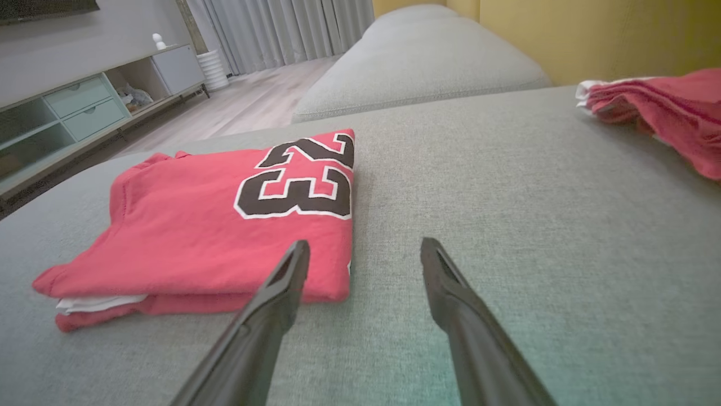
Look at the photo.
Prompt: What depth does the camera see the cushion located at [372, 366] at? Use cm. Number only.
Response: 12.9

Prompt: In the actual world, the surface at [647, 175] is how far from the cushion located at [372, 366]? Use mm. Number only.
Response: 218

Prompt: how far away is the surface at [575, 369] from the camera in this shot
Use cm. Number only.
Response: 11.2

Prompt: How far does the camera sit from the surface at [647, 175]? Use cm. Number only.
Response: 17.8

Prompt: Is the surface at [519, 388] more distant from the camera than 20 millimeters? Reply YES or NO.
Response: YES

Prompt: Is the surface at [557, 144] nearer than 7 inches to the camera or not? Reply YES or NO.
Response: NO

